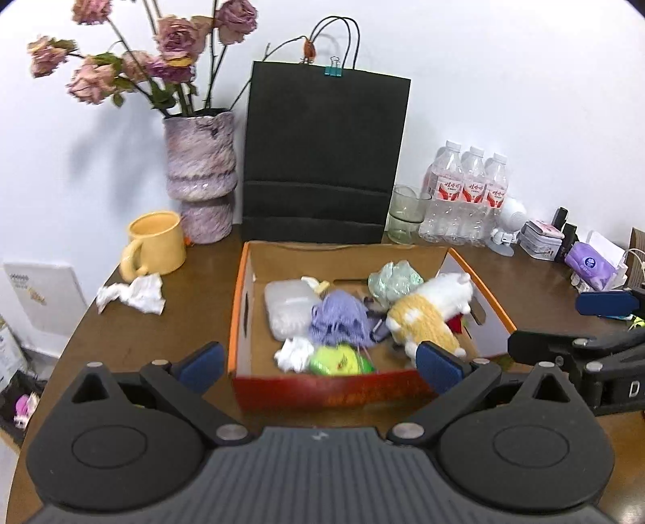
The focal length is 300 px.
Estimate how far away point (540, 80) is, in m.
0.457
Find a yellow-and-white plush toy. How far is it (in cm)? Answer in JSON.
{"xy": [427, 319], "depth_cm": 32.0}
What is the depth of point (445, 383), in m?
0.106
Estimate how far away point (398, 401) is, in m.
0.306
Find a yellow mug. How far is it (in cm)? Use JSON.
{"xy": [155, 244], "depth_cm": 41.6}
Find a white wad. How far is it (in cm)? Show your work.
Location: (294, 355)
Edges: (282, 345), (309, 364)
Size in the image = √((309 - 282)² + (364 - 345)²) = 33 px
Real size ≈ 3.6 cm
Depth = focal length · real size / size in the image = 300 · 3.6 / 33 = 32.7 cm
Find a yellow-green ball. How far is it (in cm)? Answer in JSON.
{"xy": [339, 361], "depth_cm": 30.6}
